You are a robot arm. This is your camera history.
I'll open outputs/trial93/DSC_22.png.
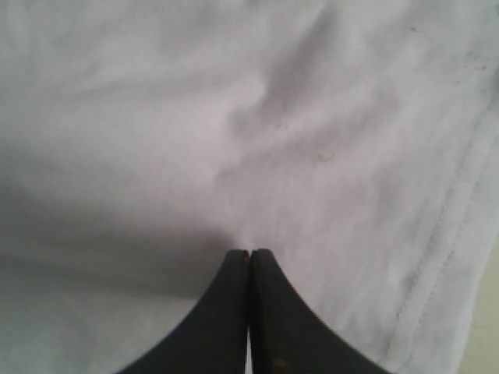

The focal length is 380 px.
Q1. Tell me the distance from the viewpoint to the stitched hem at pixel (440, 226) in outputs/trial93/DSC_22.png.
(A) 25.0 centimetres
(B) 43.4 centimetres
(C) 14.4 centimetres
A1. (C)

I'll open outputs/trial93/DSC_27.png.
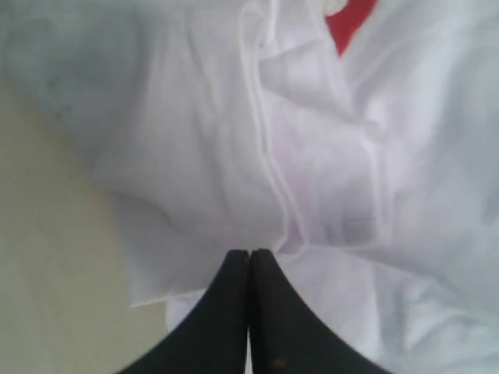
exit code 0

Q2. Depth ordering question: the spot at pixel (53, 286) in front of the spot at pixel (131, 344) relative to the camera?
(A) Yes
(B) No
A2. (B)

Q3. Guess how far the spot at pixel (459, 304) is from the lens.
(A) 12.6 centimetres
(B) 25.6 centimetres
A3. (A)

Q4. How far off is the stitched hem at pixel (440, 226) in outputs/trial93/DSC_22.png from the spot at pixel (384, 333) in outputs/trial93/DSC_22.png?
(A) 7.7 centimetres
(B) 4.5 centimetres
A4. (B)

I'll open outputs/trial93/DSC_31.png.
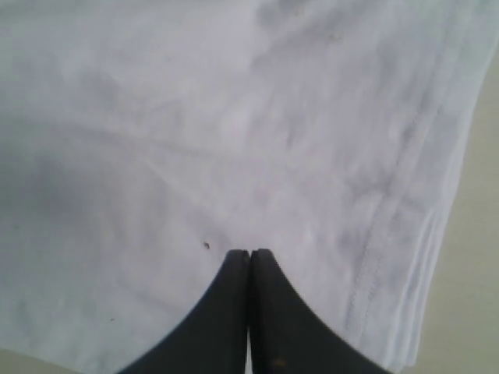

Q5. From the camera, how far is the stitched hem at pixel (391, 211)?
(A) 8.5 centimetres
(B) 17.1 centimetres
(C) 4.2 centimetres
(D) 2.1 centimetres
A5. (B)

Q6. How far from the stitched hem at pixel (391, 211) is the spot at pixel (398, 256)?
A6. 2.1 centimetres

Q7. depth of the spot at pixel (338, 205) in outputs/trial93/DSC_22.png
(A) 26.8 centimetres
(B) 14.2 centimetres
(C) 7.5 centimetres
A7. (B)

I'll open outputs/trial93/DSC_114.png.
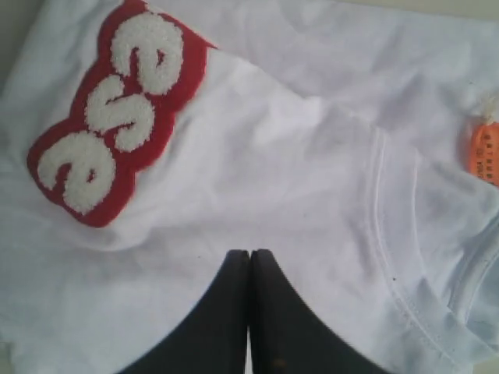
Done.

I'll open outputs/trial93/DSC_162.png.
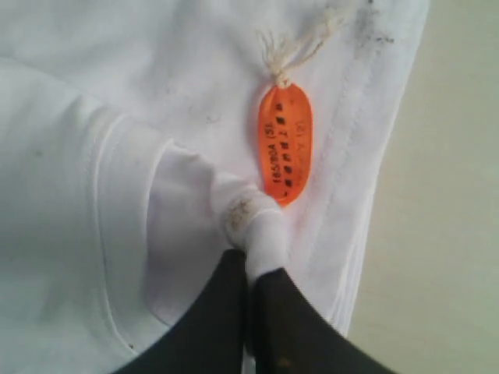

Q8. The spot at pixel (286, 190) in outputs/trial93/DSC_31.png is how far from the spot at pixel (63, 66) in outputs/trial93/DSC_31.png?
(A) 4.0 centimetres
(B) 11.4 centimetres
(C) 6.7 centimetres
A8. (B)

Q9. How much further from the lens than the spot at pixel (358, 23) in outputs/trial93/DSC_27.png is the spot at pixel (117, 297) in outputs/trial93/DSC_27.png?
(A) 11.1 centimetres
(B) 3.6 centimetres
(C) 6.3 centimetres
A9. (B)

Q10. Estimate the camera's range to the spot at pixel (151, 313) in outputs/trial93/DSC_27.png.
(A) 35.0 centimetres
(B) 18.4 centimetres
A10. (B)

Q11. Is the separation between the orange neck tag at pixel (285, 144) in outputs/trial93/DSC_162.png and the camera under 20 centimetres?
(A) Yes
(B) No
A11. (A)

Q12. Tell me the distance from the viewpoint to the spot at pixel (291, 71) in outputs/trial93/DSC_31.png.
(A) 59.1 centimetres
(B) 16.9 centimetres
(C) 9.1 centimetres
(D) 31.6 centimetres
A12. (B)

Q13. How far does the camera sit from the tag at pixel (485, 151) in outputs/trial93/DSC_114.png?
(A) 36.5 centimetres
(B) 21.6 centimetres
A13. (B)

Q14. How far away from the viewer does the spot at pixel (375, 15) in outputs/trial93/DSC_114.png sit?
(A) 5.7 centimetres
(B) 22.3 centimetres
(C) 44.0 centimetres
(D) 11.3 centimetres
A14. (B)

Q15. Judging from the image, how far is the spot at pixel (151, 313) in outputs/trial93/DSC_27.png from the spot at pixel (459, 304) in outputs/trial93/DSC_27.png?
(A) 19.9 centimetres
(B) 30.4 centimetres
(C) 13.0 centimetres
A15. (C)

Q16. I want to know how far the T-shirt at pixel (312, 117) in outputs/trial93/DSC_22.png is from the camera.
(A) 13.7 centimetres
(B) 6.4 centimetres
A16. (A)

